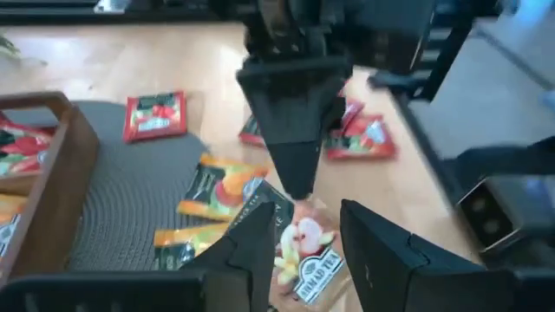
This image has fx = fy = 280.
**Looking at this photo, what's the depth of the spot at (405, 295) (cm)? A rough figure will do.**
about 6 cm

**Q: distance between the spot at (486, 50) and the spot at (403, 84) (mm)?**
about 2286 mm

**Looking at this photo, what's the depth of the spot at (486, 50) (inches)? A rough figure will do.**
about 81 in

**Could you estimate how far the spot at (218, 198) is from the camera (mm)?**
about 248 mm

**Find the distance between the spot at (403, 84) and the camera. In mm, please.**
about 369 mm

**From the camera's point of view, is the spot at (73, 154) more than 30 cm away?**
no

